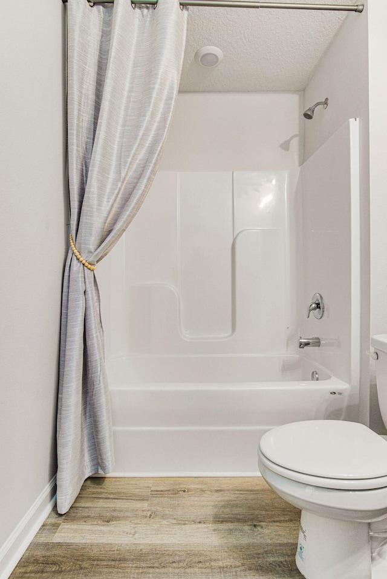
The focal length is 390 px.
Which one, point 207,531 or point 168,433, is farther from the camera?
point 168,433

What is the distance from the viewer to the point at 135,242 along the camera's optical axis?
2730mm

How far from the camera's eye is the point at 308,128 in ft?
9.01

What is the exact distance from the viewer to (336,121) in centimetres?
221

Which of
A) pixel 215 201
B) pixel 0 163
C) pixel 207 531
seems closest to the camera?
pixel 0 163

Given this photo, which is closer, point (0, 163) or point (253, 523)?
point (0, 163)

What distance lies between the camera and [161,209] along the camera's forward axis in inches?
108

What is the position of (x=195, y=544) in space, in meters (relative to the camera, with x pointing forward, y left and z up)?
(1.40, -0.01, -0.92)

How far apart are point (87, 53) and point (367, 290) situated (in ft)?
5.49

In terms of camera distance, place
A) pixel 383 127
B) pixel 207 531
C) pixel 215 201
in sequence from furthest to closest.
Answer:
pixel 215 201
pixel 383 127
pixel 207 531

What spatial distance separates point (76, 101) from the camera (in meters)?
1.71

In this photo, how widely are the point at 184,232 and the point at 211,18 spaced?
1.25 metres

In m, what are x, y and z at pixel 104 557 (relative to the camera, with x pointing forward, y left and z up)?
(1.33, 0.31, -0.92)

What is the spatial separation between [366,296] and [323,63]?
156 cm

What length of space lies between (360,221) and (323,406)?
908 mm

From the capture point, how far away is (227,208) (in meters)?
2.75

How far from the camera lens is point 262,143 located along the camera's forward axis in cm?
285

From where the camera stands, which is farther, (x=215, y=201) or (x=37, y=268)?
(x=215, y=201)

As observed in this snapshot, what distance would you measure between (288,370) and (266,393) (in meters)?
0.81

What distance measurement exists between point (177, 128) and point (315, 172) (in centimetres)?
108

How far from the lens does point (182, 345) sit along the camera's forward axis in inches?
106

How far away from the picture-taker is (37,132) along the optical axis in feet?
4.91

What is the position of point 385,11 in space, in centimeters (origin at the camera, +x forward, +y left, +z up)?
(183, -90, 131)
